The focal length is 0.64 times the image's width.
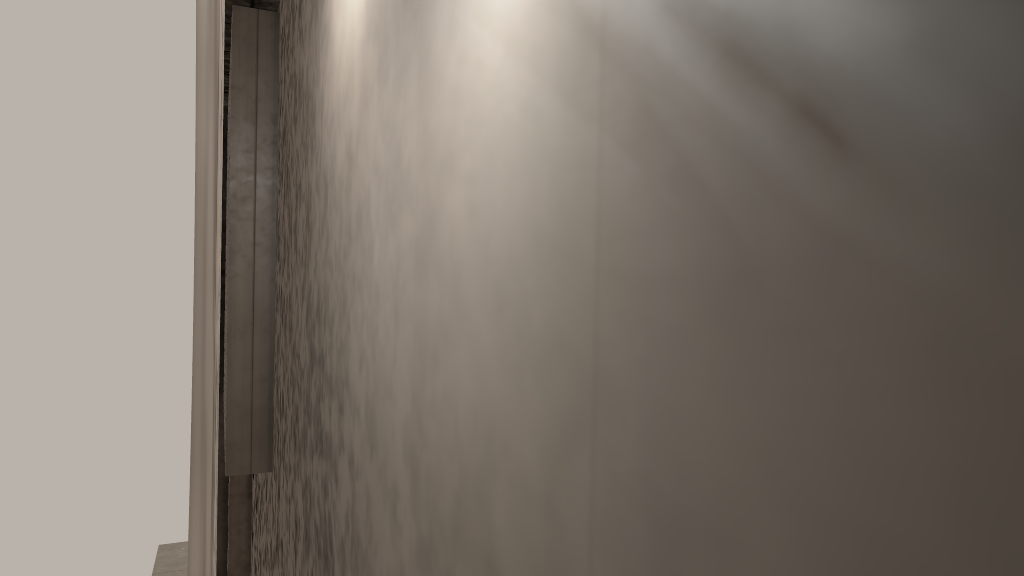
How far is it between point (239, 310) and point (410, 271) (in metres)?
1.546

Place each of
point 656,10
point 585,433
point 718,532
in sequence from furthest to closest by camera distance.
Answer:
1. point 585,433
2. point 656,10
3. point 718,532

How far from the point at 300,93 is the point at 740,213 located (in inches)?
53.76

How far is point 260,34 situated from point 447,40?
1714 millimetres

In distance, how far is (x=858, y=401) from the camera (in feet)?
0.555

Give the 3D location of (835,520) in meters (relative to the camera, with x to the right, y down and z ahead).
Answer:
(0.085, 0.061, 0.175)

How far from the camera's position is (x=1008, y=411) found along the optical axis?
0.137 metres

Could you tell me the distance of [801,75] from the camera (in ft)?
0.614

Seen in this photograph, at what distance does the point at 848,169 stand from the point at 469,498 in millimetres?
327

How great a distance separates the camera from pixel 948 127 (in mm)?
149

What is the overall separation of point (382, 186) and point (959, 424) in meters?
0.592

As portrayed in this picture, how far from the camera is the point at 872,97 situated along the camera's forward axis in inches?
6.56

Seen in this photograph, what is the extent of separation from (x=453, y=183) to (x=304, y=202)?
3.040 feet

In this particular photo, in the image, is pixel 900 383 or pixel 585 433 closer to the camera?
pixel 900 383

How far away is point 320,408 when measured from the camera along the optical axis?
1.065m

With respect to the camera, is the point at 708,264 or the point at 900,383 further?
the point at 708,264

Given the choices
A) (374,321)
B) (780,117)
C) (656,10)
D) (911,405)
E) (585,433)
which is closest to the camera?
(911,405)

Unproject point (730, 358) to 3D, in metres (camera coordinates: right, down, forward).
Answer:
(0.070, 0.023, 0.212)

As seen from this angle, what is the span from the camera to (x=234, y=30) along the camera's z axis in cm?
192.0

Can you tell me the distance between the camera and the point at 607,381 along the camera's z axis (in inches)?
10.97

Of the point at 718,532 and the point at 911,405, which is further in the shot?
the point at 718,532

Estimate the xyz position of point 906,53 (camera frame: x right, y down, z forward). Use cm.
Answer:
(9.4, -5.6, 15.8)

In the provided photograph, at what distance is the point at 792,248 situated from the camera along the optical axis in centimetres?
18.9
